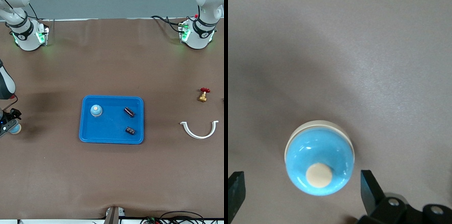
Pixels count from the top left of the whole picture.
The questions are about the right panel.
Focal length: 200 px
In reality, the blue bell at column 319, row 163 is 5.7 centimetres wide.
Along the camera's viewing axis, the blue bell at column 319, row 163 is 14.7 centimetres out.
